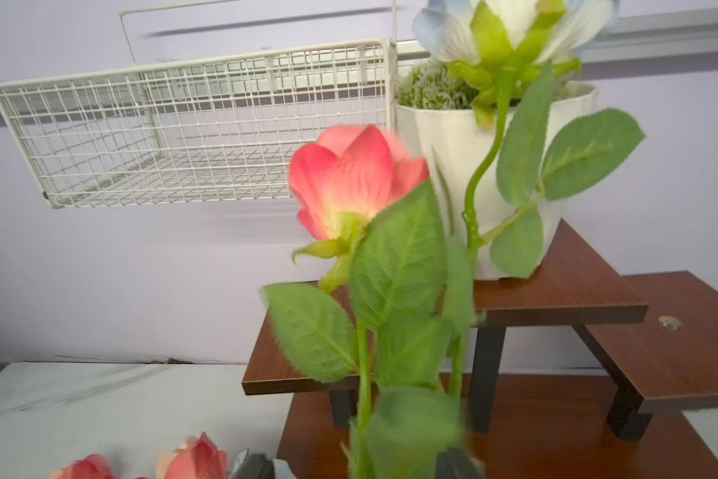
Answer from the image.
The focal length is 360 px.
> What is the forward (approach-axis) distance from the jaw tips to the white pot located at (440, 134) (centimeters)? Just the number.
17.7
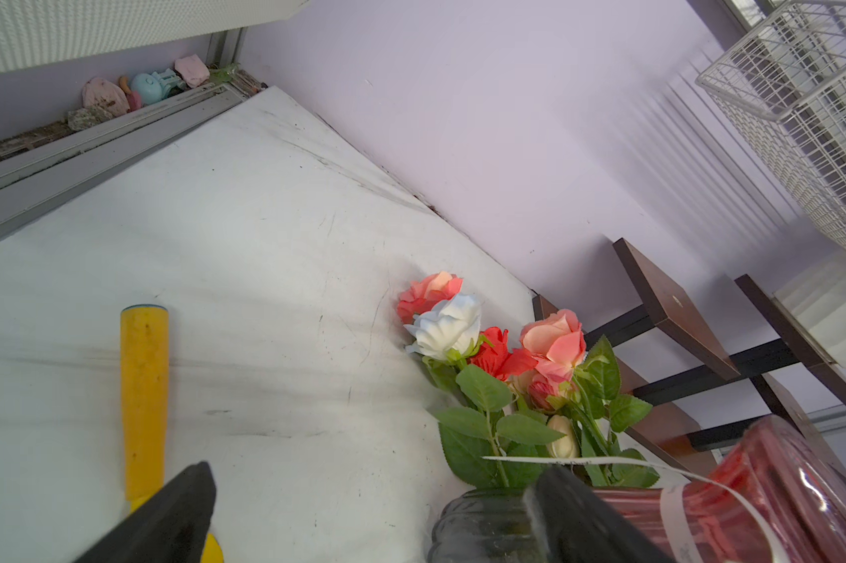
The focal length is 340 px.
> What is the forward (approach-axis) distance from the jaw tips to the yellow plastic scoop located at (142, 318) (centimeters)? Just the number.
11.2
